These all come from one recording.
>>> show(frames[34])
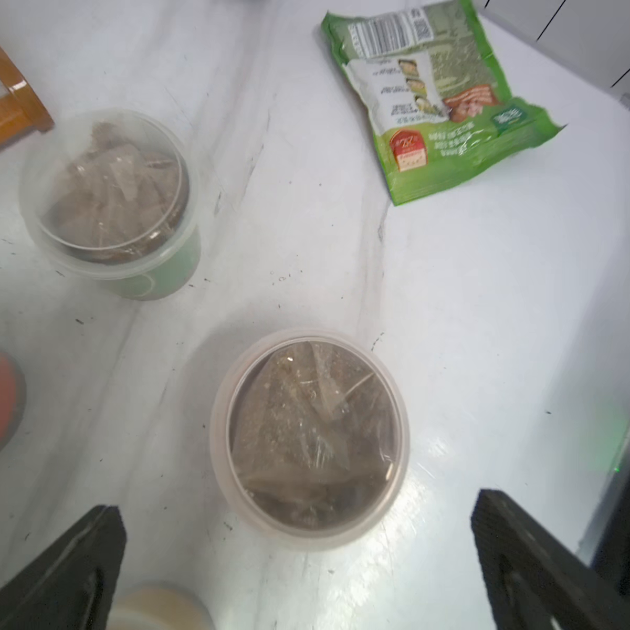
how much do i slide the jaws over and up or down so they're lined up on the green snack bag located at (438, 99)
right: 0.108 metres; up: 0.102 metres
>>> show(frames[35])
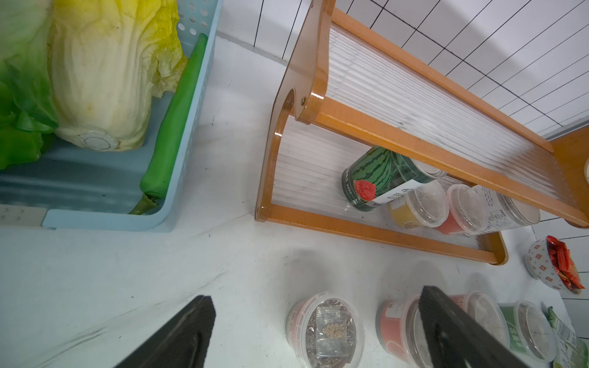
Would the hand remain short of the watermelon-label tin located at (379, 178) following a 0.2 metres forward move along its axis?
no
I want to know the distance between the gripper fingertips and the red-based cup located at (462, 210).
0.343 metres
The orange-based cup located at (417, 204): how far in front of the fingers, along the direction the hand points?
0.184 metres
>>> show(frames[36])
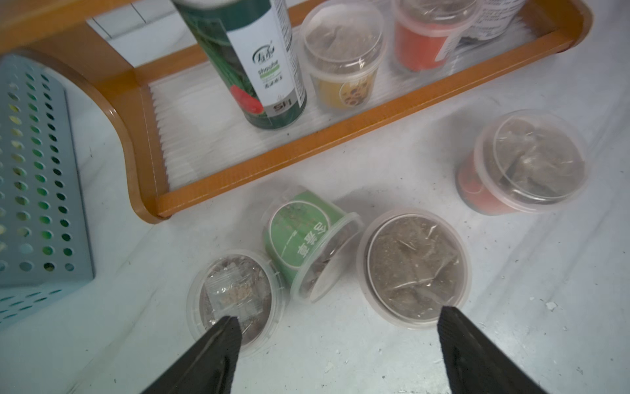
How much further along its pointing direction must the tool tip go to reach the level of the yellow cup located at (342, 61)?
0.144 metres
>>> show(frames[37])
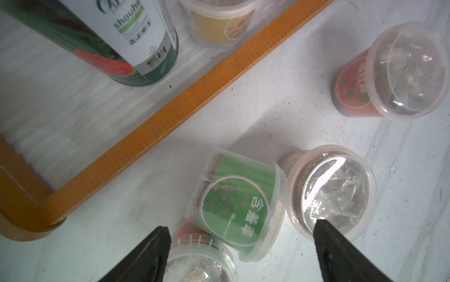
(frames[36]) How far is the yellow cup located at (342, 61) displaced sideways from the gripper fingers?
right: 0.016 metres
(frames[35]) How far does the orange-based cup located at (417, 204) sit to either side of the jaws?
right: 0.163 metres
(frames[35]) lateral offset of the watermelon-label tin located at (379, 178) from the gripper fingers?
right: 0.095 metres
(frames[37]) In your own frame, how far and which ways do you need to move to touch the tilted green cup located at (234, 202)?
right: 0.002 metres; up: 0.001 metres; forward: 0.019 metres
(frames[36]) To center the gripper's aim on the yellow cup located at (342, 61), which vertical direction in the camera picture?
up
